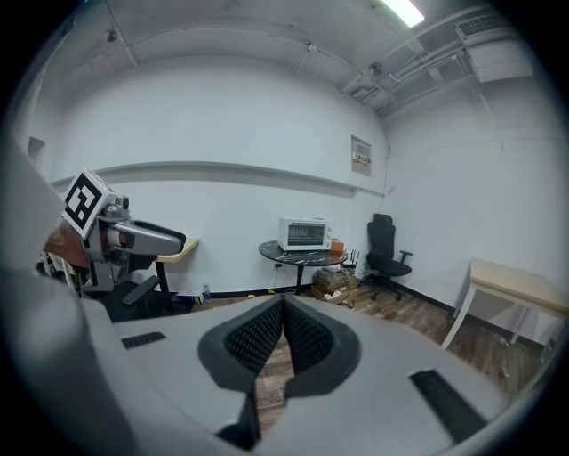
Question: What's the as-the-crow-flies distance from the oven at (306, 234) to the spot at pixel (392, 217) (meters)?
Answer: Roughly 1.77 m in a straight line.

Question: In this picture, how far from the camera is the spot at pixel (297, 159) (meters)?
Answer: It's about 1.34 m away.

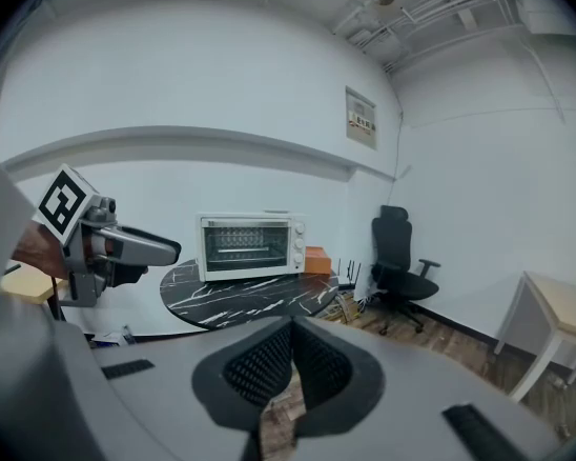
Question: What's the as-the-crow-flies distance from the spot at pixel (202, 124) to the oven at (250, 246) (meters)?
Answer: Roughly 0.76 m in a straight line.

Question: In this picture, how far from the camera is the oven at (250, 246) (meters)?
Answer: It's about 0.59 m away.

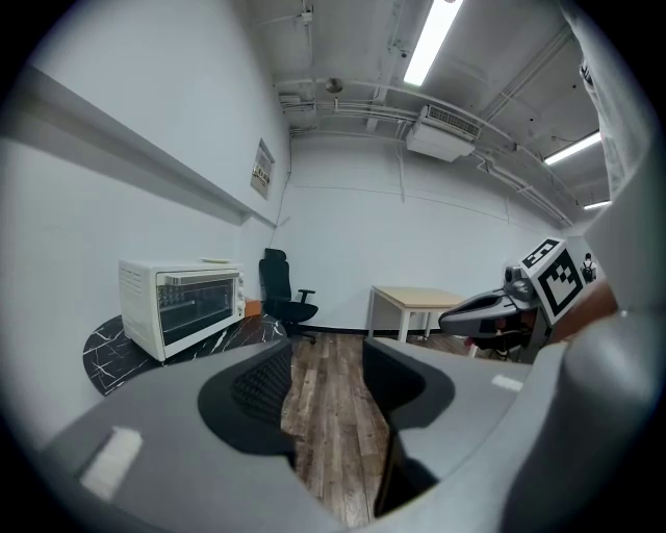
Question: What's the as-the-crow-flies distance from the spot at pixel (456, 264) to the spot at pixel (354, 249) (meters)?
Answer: Roughly 1.77 m in a straight line.

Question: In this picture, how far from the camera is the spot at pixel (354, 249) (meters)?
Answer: It's about 2.16 m away.

